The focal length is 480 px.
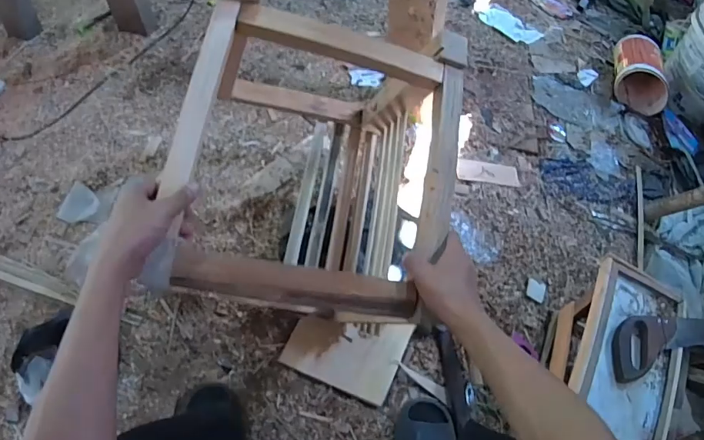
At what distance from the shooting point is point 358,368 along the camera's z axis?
800mm

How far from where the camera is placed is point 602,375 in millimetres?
635

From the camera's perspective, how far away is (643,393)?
618 millimetres

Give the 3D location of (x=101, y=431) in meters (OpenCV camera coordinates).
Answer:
(-0.172, 0.151, 0.277)

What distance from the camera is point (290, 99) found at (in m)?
0.85

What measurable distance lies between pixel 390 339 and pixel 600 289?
1.246ft

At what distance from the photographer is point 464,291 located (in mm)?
468

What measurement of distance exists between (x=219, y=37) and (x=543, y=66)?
3.726 feet

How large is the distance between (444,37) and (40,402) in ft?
1.97

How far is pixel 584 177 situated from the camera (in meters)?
1.11

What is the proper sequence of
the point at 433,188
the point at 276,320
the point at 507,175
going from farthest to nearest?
the point at 507,175
the point at 276,320
the point at 433,188

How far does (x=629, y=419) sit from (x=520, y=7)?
1.39 meters

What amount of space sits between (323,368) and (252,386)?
0.423 feet

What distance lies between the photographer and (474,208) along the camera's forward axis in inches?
40.68

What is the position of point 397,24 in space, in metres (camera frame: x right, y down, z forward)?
(0.101, -0.382, 0.877)

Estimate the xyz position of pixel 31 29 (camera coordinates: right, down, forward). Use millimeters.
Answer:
(-965, -622, 1145)

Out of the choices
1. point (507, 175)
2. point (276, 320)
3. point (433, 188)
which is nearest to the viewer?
point (433, 188)

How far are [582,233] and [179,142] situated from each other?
0.93 meters

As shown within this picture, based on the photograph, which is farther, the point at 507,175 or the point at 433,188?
the point at 507,175

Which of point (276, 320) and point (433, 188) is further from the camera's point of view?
point (276, 320)

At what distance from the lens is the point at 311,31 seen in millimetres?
553

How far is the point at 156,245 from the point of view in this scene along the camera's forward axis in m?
0.41
